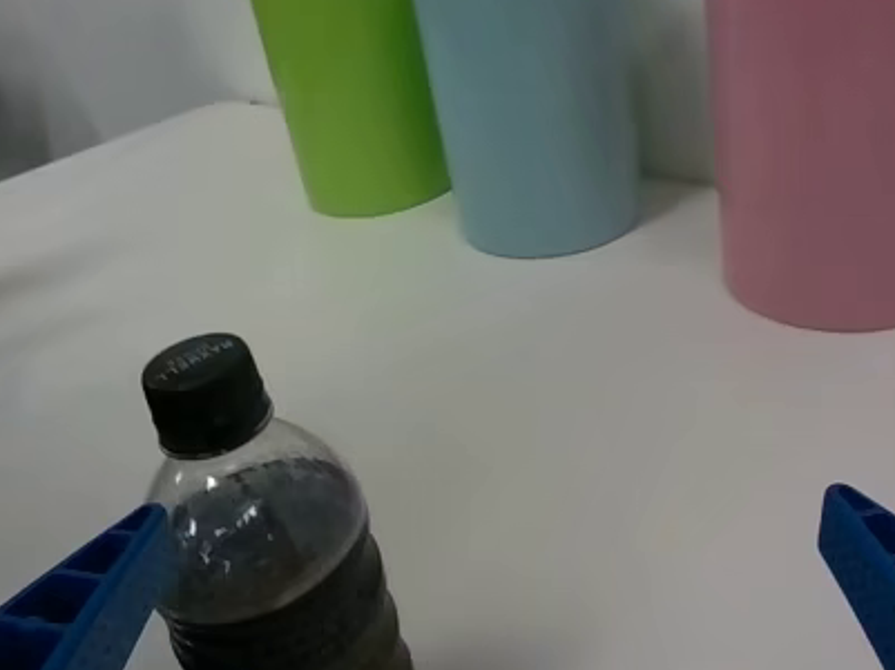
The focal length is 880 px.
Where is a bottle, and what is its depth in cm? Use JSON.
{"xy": [277, 626], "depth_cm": 24.4}
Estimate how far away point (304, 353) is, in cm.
59.2
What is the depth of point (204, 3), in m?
1.15
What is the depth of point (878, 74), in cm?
44.5
